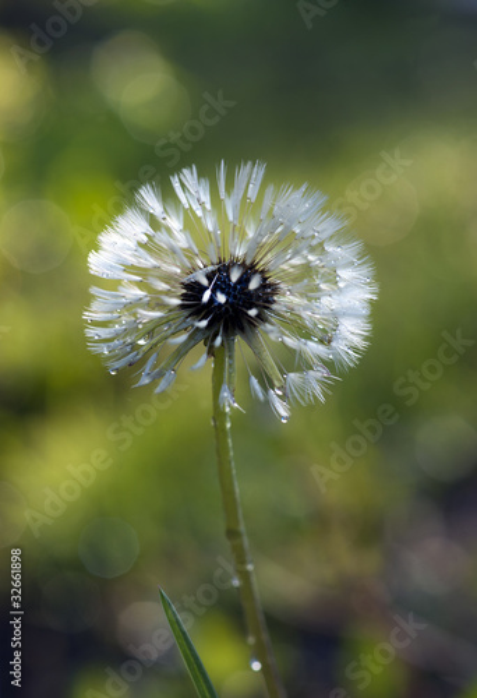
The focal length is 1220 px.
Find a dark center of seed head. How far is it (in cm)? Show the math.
Position in the image: (229, 296)
Opposite edges: (182, 302), (276, 292)
Size in pixels = √((276 − 182)² + (302 − 292)²) = 95 px
Physical size ≈ 1.3 cm
Distance from the camera = focal length × physical size / size in pixels = 1220 × 1.3 / 95 = 16.7 cm
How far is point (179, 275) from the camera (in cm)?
17.2
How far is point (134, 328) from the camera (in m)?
0.168
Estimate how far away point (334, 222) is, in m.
0.172
